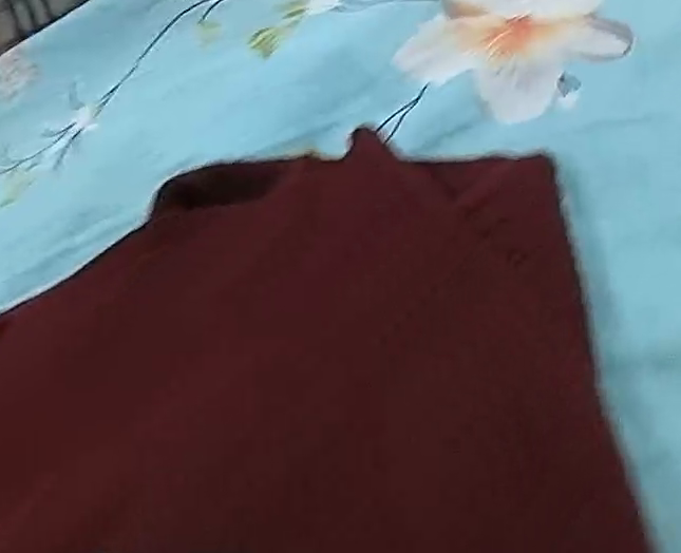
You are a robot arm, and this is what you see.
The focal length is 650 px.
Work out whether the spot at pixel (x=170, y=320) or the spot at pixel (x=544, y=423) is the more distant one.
spot at pixel (x=170, y=320)
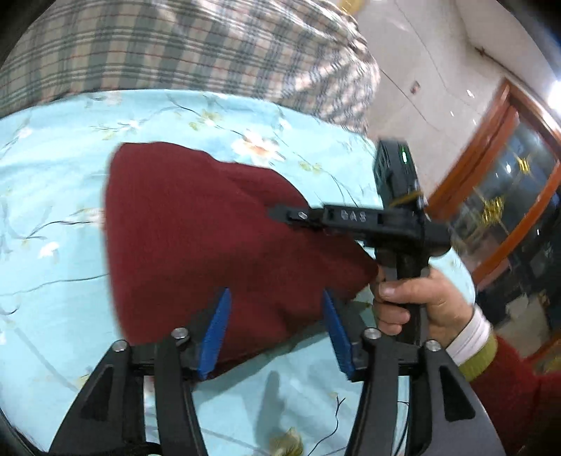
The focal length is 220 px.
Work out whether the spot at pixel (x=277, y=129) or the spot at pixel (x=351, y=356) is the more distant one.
spot at pixel (x=277, y=129)
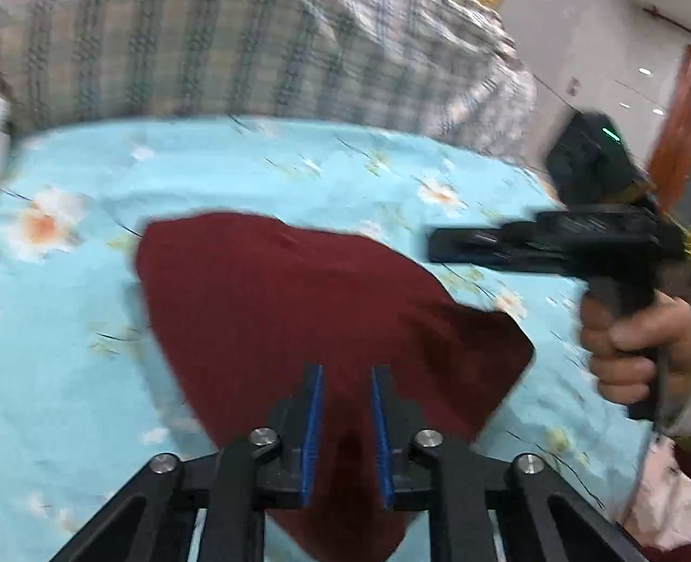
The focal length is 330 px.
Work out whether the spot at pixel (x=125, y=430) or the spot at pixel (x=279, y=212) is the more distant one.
spot at pixel (x=279, y=212)
